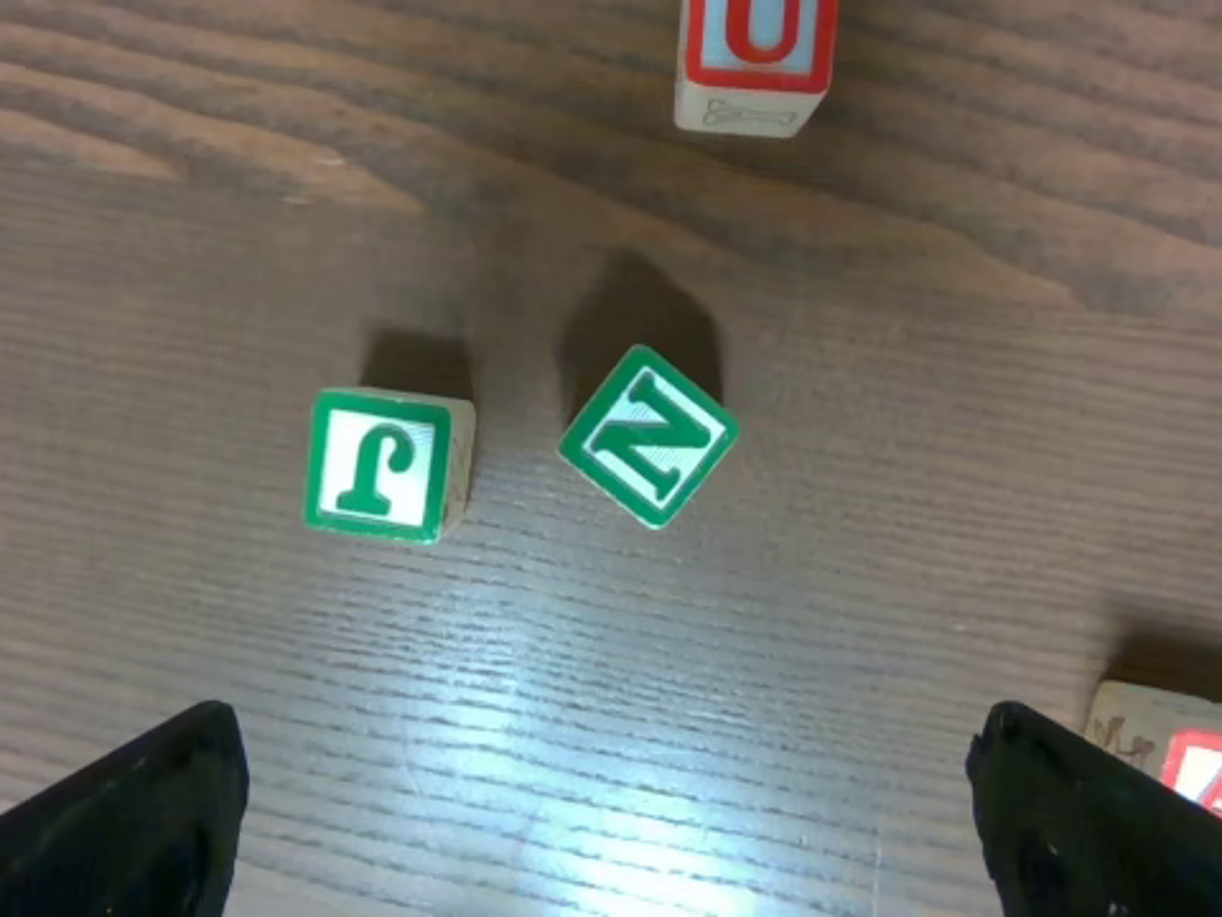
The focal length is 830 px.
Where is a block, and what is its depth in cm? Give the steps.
Position in the image: (388, 459)
Edges: (381, 536), (397, 394)
Apparent span = sqrt((397 - 381)**2 + (536 - 394)**2) = 143 px
Actual span ~ 3.1 cm
Depth = focal length * actual span / apparent span = 830 * 3.1 / 143 = 18.0 cm
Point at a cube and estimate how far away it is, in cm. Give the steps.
Position in the image: (757, 42)
Edges: (678, 68), (831, 68)
Apparent span = 831 - 678 = 153 px
Actual span ~ 3.1 cm
Depth = focal length * actual span / apparent span = 830 * 3.1 / 153 = 16.8 cm
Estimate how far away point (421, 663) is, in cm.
21.3
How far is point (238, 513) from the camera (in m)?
0.21
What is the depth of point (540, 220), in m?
0.20
